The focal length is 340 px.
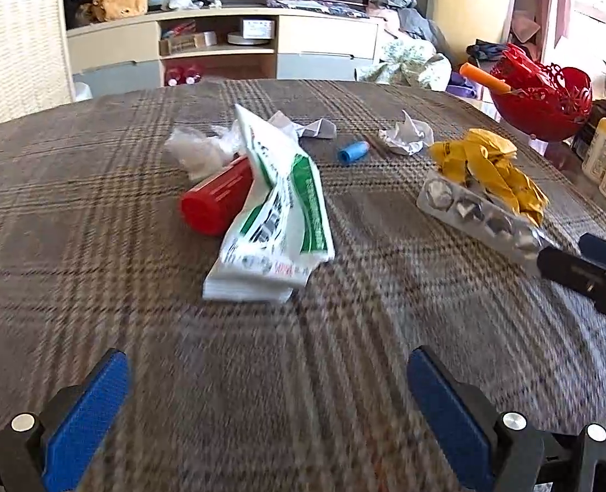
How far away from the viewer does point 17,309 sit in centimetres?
13.6

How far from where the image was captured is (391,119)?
379 mm

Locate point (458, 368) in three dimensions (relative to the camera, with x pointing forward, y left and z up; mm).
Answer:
(145, -76, -57)

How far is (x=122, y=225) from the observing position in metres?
0.195

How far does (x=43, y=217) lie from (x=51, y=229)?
2.1 cm

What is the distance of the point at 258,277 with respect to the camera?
0.154m

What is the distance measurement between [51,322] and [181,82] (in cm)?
152.5

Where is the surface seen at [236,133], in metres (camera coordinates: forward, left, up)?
(0.236, 0.047, 0.082)

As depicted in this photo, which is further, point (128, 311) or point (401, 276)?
point (401, 276)

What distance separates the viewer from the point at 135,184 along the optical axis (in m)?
0.231

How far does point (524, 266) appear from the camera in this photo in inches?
8.03

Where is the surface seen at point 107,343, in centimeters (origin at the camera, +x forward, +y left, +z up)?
(13.3, 8.9, -4.5)

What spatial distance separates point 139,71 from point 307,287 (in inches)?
56.22

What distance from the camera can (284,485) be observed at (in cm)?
10.1

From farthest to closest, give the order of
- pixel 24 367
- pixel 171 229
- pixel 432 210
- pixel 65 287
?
1. pixel 432 210
2. pixel 171 229
3. pixel 65 287
4. pixel 24 367

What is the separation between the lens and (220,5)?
1.252m

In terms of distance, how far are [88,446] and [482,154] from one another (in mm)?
264

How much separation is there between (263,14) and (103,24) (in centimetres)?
66.1

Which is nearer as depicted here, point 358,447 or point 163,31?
point 358,447

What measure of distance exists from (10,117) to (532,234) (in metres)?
0.957

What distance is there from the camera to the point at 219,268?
14.8 cm

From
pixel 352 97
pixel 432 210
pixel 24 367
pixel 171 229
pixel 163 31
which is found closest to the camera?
pixel 24 367

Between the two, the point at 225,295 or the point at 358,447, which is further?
the point at 225,295
